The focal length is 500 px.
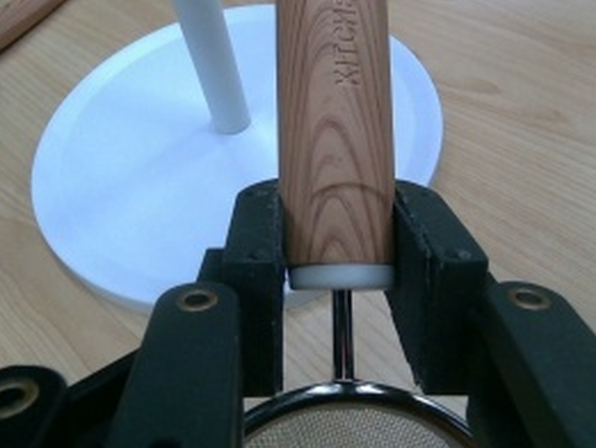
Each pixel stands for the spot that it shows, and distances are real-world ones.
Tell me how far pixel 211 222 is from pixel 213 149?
4.4 centimetres

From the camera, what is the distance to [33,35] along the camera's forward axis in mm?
345

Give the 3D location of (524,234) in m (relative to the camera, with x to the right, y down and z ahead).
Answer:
(0.096, 0.004, 0.208)

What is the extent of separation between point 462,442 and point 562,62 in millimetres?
244

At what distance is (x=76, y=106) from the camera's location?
0.275 metres

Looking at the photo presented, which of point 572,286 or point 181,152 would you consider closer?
point 572,286

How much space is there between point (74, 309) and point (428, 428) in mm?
172

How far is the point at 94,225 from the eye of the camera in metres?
0.227

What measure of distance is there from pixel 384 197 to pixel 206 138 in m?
0.170

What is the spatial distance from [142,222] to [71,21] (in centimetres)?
21.1

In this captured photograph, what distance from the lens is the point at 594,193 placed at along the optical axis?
8.48 inches

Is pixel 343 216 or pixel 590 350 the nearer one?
pixel 590 350

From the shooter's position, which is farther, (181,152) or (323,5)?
(181,152)

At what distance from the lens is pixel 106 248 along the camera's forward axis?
0.218 m

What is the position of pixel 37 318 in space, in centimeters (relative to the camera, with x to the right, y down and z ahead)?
(-11.1, 4.0, 21.4)

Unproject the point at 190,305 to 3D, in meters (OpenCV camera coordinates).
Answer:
(-0.015, 0.012, 0.072)

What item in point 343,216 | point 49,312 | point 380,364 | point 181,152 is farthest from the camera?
point 181,152

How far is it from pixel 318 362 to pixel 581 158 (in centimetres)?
15.4

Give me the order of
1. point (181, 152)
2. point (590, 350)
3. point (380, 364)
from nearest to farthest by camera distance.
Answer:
point (590, 350) → point (380, 364) → point (181, 152)

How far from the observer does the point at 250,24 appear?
11.84 inches

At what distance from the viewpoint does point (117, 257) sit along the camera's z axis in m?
0.214

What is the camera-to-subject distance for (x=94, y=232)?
0.224m

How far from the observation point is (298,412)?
0.091m
